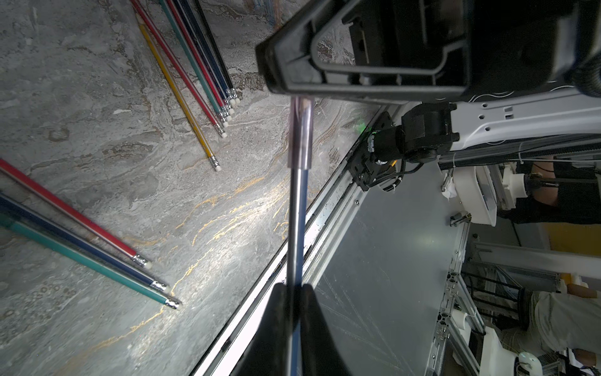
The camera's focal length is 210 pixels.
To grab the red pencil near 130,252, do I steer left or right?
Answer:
left
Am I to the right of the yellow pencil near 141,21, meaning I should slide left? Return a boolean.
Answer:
true
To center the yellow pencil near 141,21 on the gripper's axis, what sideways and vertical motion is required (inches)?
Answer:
left 6.7 in; up 5.0 in
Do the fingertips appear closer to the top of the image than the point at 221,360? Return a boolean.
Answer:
true
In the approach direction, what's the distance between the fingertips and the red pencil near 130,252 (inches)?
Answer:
3.6 in
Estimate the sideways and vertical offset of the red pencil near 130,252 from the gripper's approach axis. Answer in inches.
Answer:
left 6.4 in; down 2.6 in
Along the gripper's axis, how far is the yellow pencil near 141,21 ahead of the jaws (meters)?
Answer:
0.217 m
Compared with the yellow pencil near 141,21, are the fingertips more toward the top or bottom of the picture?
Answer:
bottom
